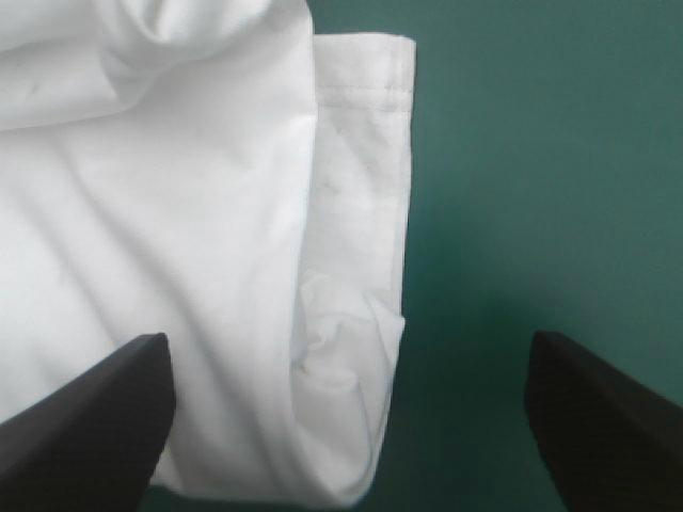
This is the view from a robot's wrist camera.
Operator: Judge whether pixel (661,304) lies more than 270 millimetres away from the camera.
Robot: No.
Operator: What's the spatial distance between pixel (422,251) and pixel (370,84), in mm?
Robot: About 56 millimetres apart.
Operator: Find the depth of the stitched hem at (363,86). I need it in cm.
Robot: 16.9 centimetres.
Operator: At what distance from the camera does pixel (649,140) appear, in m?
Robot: About 0.158 metres.
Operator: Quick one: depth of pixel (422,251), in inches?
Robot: About 6.6 inches.
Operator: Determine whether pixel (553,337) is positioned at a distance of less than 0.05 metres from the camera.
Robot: No.
